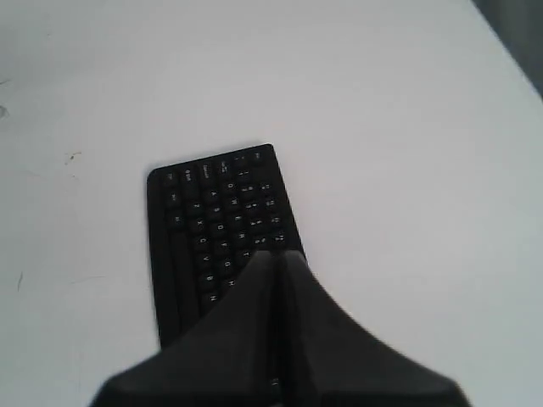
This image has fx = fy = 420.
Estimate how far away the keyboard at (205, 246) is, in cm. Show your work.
Physical size ≈ 14.3 cm
Endpoints: (151, 259), (295, 227)
Size in pixels = sqrt((295 - 151)^2 + (259 - 227)^2) = 148 px
Distance = focal length * physical size / size in pixels = 420 * 14.3 / 148 = 40.6 cm
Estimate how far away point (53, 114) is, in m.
0.49
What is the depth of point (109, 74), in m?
0.52
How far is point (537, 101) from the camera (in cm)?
48.5
